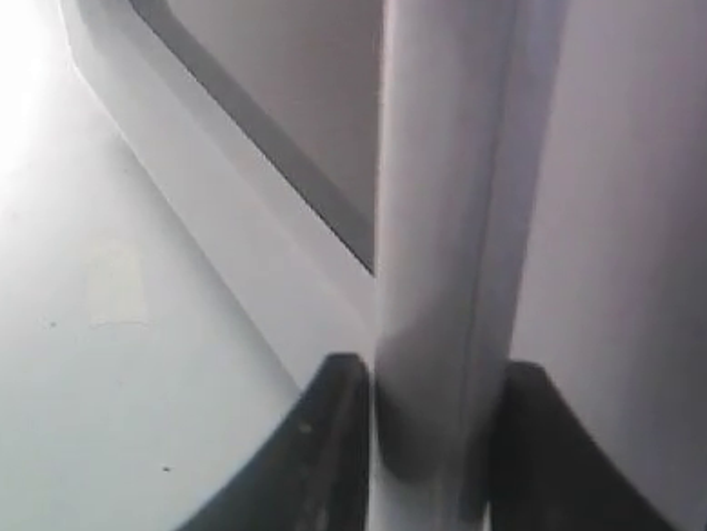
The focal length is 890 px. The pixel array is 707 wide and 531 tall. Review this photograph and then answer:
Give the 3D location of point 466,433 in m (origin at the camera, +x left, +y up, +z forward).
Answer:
(-0.013, -0.020, 0.107)

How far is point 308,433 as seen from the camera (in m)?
0.095

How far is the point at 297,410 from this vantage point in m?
0.101

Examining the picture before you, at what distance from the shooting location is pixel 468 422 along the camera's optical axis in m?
0.106

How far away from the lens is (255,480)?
0.286ft

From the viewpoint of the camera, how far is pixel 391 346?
0.344 ft

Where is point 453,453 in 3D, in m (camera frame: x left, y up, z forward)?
(-0.012, -0.022, 0.108)

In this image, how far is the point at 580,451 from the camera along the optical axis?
0.092m

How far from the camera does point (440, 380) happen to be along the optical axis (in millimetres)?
102

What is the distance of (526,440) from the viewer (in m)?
0.095

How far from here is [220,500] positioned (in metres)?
0.084
